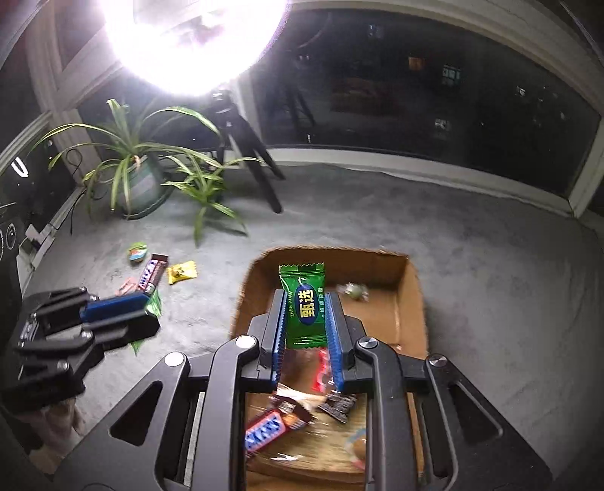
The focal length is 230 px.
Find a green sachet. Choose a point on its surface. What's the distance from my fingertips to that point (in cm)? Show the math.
Where the fingertips would meet: pixel (304, 303), depth ~ 12.9 cm
Green sachet: pixel (302, 282), depth ~ 12.9 cm
Forward = object depth - fingertip depth = 12.9 - 12.9 = 0.0 cm
Right of the fingertips ~ -0.1 cm
Down from the fingertips ~ -1.2 cm
Distance = sqrt(forward**2 + right**2 + down**2) = sqrt(0.0**2 + (-0.1)**2 + (-1.2)**2) = 1.2 cm
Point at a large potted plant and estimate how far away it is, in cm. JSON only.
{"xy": [133, 171], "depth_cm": 34.7}
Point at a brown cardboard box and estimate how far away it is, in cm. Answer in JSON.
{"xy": [393, 312], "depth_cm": 24.5}
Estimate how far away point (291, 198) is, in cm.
39.5
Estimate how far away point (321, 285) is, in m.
0.130
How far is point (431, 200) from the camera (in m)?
0.364
